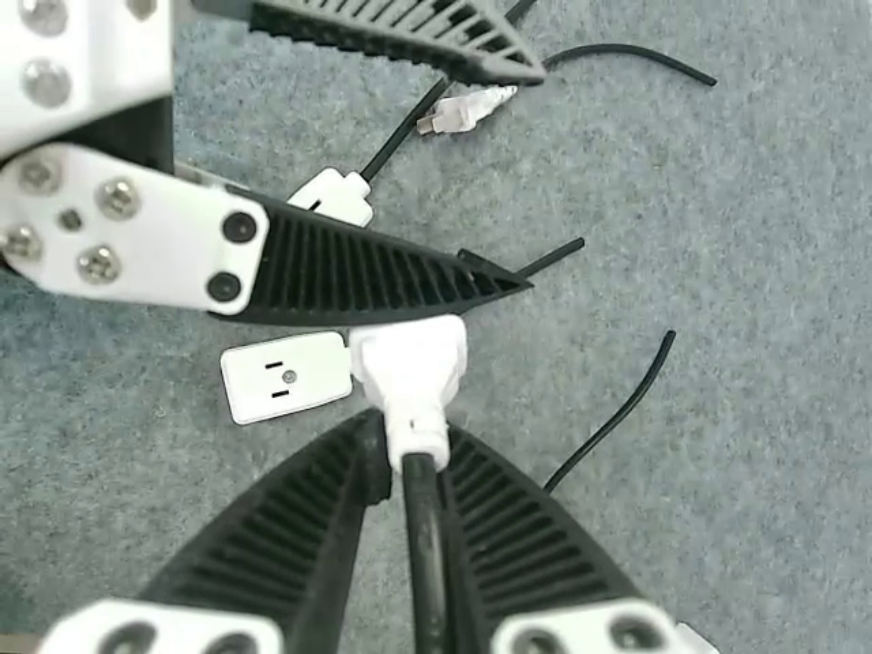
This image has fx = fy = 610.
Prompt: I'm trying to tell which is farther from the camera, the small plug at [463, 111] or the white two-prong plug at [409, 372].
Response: small plug

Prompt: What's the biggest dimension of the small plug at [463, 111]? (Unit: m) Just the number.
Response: 0.045

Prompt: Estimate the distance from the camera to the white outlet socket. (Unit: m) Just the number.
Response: 0.249

